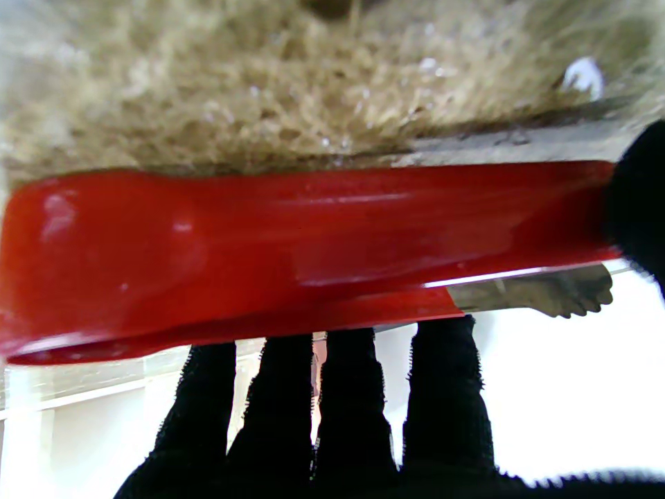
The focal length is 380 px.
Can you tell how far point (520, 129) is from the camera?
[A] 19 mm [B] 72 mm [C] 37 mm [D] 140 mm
[B] 72 mm
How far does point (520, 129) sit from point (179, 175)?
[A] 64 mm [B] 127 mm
[A] 64 mm
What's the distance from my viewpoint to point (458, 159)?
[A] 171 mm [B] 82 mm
[B] 82 mm
